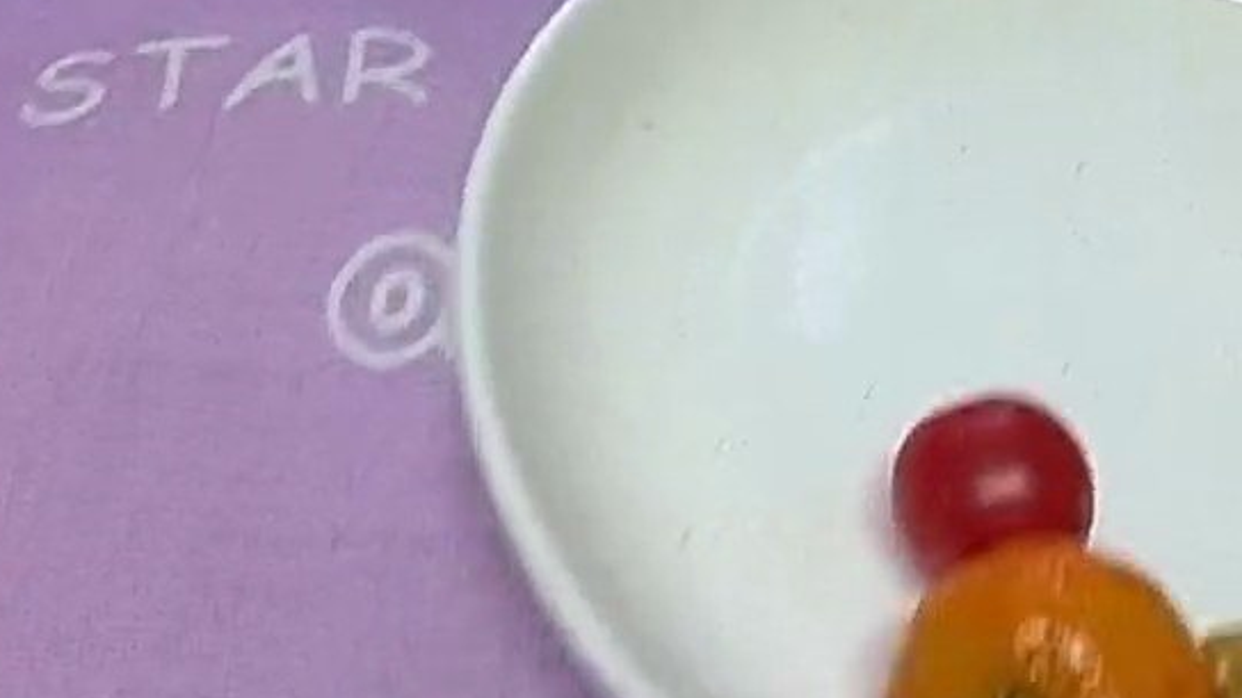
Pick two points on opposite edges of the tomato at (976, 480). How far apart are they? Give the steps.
True span ≈ 2.8 cm
Edges: (894, 501), (1083, 455)
Apparent span = √((1083 - 894)² + (501 - 455)²) = 195 px
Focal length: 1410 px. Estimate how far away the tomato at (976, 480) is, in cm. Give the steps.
Distance = focal length × true span / apparent span = 1410 × 2.8 / 195 = 20.2 cm
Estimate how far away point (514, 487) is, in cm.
18.5
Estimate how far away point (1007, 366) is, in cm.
24.7
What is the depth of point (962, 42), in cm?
28.8
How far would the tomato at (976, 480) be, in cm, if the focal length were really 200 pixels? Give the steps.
Distance = focal length × true span / apparent span = 200 × 2.8 / 195 = 2.9 cm
